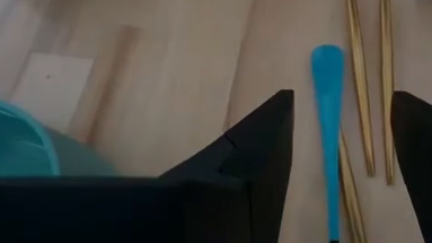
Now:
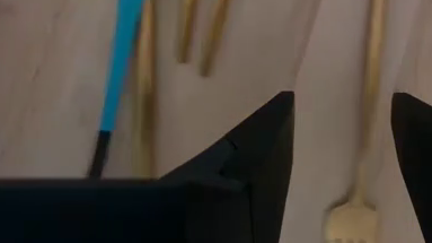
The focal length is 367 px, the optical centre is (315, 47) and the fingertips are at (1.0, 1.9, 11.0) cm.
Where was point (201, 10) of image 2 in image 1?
[375, 132]
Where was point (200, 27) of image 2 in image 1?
[377, 146]
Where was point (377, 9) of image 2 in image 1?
out of view
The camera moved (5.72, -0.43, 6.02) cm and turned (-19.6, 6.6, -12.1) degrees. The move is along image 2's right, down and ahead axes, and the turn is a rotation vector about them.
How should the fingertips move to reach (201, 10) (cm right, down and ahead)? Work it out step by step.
Match in image 1: (375, 132)
Lens distortion: small
With the camera's turn undone = (375, 132) rotated by (19.6, -6.6, 12.1) degrees = (326, 11)
Parallax in x = 326 − 201 = 125 px
Pixels from centre = 326 − 315 = 11 px
Depth = (focal length × move right − pixels from centre × move ahead) ÷ parallax = (367 × 5.72 − 11 × 6.02) ÷ 125 = (2099.24 − 66.22) ÷ 125 = 2033.02 ÷ 125 = 16.3 cm
Right of the camera = (x − centre x) × depth ÷ focal length = (201 − 315) × 16.3 ÷ 367 = -5.1 cm
Down from the camera = (y − centre y) × depth ÷ focal length = (10 − 47) × 16.3 ÷ 367 = -1.6 cm
From the fingertips = (right, down, depth) − fingertips = (-5.1, -1.6, 16.3) − (1.0, 1.9, 11.0) = (-6.1, -3.5, 5.3) cm
Is that point where the fingertips would close? no
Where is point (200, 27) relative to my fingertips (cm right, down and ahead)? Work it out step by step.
Match in image 1: (377, 146)
Lens distortion: small
With the camera's turn undone = (377, 146) rotated by (19.6, -6.6, 12.1) degrees = (325, 24)
Parallax in x = 325 − 200 = 125 px
Pixels from centre = 325 − 315 = 10 px
Depth = (focal length × move right − pixels from centre × move ahead) ÷ parallax = (367 × 5.72 − 10 × 6.02) ÷ 125 = (2099.24 − 60.2) ÷ 125 = 2039.04 ÷ 125 = 16.3 cm
Right of the camera = (x − centre x) × depth ÷ focal length = (200 − 315) × 16.3 ÷ 367 = -5.1 cm
Down from the camera = (y − centre y) × depth ÷ focal length = (27 − 47) × 16.3 ÷ 367 = -0.9 cm
From the fingertips = (right, down, depth) − fingertips = (-5.1, -0.9, 16.3) − (1.0, 1.9, 11.0) = (-6.1, -2.8, 5.3) cm
Is that point where the fingertips would close? no
